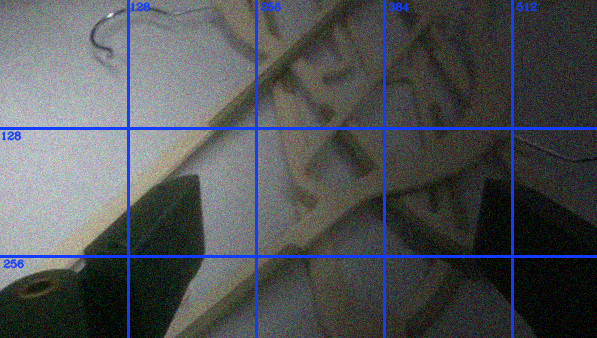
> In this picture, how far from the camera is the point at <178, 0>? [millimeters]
Estimated at 268 mm.
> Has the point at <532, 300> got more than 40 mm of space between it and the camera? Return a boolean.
true
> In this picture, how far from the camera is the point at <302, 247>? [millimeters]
It's roughly 155 mm from the lens.
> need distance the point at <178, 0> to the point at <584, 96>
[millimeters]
That's roughly 265 mm.
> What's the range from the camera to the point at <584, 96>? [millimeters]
Close to 205 mm.
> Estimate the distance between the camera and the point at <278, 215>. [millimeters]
Estimated at 172 mm.
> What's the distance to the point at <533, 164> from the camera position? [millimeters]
Looks like 179 mm.
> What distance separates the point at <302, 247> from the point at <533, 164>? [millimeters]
They're about 120 mm apart.
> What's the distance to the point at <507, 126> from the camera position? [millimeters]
Maybe 182 mm.
